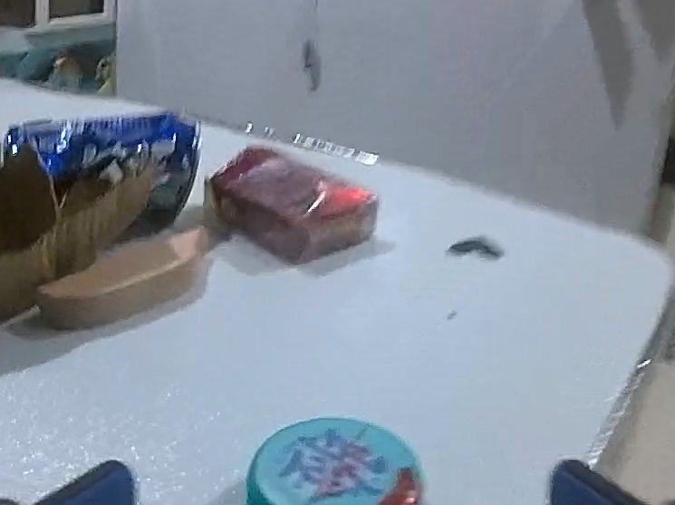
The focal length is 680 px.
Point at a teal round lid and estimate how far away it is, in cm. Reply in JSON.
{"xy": [335, 491], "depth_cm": 17.0}
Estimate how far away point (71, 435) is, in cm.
20.7
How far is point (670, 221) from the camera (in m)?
0.891
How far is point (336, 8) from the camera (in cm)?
102.9
